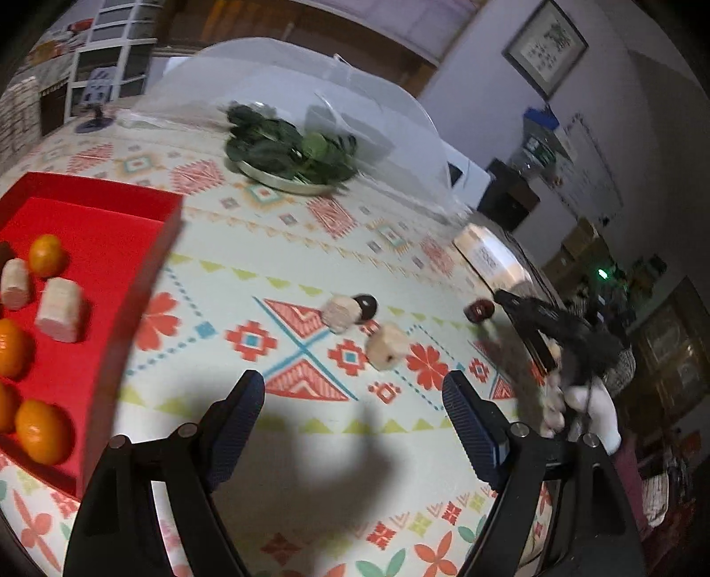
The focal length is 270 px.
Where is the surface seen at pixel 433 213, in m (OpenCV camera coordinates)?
(0.170, -0.186, 0.549)

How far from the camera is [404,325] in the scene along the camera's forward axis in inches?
10.76

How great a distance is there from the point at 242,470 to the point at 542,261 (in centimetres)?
299.7

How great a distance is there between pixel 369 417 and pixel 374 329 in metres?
0.085

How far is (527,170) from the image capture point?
4.511 ft

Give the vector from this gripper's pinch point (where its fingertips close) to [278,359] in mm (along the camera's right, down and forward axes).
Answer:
(-54, 8, 55)

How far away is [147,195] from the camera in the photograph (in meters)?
0.176

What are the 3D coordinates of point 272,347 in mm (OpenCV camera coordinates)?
(-59, 34, 189)

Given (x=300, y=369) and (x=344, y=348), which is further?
(x=344, y=348)

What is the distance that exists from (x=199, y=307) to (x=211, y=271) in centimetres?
3.8

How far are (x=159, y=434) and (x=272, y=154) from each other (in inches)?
12.01

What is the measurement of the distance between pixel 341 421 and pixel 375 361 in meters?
0.060

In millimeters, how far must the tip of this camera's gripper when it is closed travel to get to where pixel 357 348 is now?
95

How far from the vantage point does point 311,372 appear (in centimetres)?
19.2

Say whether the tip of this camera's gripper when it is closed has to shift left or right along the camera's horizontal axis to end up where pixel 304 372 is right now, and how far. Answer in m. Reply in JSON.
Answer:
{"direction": "left", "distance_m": 0.035}

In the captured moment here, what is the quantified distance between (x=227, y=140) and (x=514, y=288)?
509 millimetres

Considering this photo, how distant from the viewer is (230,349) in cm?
17.2

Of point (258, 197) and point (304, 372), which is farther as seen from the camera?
point (258, 197)

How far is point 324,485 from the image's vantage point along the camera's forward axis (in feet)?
0.462

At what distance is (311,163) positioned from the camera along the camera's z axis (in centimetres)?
33.0

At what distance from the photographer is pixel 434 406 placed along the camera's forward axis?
223 millimetres

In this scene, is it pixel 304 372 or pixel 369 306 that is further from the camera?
pixel 369 306

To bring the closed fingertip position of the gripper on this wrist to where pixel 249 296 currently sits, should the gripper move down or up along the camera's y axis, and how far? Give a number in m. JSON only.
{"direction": "up", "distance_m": 0.037}

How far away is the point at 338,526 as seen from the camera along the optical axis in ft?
0.412

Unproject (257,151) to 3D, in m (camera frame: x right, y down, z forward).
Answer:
(-0.113, -0.172, 0.270)

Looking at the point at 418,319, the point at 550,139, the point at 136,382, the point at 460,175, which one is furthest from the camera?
the point at 550,139

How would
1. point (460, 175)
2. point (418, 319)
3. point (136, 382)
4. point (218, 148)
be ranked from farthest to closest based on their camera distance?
point (460, 175), point (218, 148), point (418, 319), point (136, 382)
